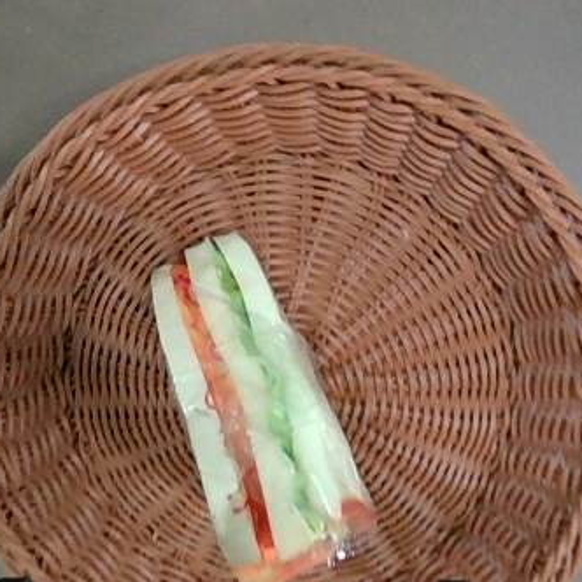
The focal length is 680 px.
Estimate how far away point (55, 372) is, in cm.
33.0
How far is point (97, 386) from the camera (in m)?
0.332
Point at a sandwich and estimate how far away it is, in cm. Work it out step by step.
Position in the image: (253, 416)
Edge pixels: (189, 435), (317, 382)
Apparent span = sqrt((317 - 189)^2 + (435 - 382)^2) = 139 px
True span ≈ 5.2 cm
Distance = focal length * true span / apparent span = 680 * 5.2 / 139 = 25.4 cm
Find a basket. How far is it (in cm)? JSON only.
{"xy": [498, 293], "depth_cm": 31.4}
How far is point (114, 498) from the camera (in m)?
0.346
